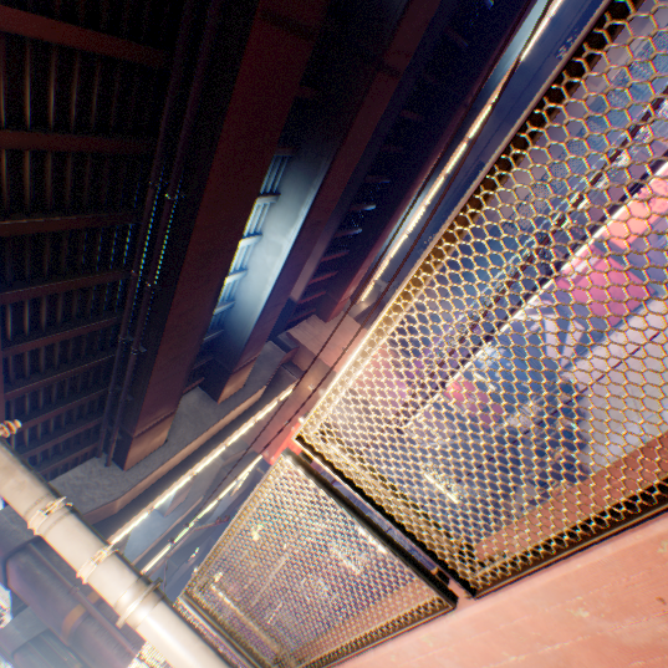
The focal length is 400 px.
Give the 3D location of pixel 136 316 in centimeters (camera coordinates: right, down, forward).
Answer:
(-589, -50, 1224)

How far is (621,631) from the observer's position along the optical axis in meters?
1.59

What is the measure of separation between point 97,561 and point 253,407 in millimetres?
21630

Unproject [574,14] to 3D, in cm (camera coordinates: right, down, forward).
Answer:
(1983, -2623, 3278)

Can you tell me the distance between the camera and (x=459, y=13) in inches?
687

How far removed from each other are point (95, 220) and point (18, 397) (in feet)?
18.6

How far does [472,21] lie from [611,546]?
77.8 ft

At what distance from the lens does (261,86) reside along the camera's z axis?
27.8 feet

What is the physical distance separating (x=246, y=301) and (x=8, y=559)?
12131mm

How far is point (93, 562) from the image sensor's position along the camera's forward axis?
7.73 feet

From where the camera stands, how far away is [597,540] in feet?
4.66

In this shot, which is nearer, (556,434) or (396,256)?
(556,434)

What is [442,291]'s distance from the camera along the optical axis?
153 feet

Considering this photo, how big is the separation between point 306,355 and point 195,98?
19.9 metres

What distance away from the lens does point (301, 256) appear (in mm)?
16677

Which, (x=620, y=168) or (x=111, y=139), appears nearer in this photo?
(x=620, y=168)

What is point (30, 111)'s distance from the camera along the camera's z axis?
23.4 ft

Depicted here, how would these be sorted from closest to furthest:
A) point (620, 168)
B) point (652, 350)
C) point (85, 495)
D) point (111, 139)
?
point (620, 168), point (111, 139), point (85, 495), point (652, 350)

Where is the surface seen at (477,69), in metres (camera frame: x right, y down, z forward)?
(7.06, -12.93, 19.63)

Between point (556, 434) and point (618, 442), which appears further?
point (556, 434)

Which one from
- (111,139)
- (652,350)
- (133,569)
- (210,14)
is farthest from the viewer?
(652,350)

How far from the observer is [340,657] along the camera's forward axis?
2.66m

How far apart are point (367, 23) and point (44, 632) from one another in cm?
3259
